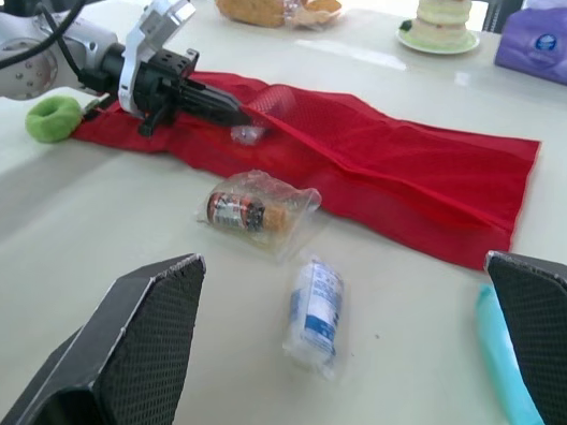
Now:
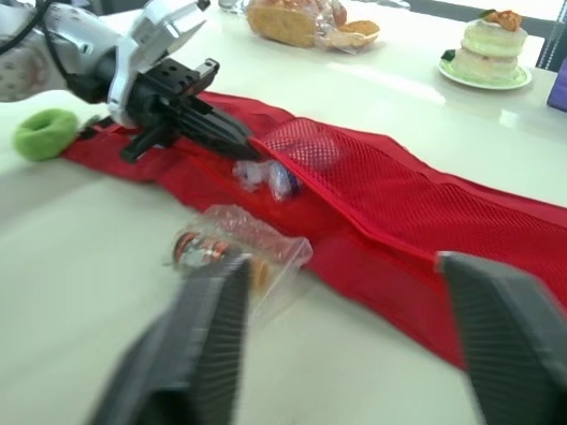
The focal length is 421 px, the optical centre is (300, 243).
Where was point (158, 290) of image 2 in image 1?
[195, 238]
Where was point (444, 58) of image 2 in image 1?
[402, 28]
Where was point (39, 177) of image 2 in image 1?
[60, 160]
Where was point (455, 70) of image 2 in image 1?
[413, 39]
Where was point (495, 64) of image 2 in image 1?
[447, 31]
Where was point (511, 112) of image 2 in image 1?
[464, 72]
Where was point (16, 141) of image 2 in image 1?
[31, 127]
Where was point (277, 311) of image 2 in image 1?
[297, 244]
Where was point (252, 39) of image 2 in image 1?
[222, 22]
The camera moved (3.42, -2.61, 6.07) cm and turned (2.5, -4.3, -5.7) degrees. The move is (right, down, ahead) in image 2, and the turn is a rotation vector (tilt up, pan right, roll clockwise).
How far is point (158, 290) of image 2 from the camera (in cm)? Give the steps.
In image 1: (195, 238)
Lens distortion: small
With the camera's turn undone = (195, 238) rotated by (-2.5, 4.3, 5.7) degrees = (228, 248)
Shift in x = 228 − 158 = 70 px
Pixels from centre = 228 − 300 = -72 px
Depth = (focal length × move right − pixels from centre × move ahead) ÷ shift = (421 × 3.42 − (-72) × 6.07) ÷ 70 = (1439.82 − (-437.04)) ÷ 70 = 1876.86 ÷ 70 = 26.8 cm
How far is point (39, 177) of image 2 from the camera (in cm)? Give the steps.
In image 1: (60, 160)
Lens distortion: small
With the camera's turn undone = (60, 160) rotated by (-2.5, 4.3, 5.7) degrees = (110, 161)
Shift in x = 110 − 39 = 71 px
Pixels from centre = 110 − 300 = -190 px
Depth = (focal length × move right − pixels from centre × move ahead) ÷ shift = (421 × 3.42 − (-190) × 6.07) ÷ 71 = (1439.82 − (-1153.3)) ÷ 71 = 2593.12 ÷ 71 = 36.5 cm
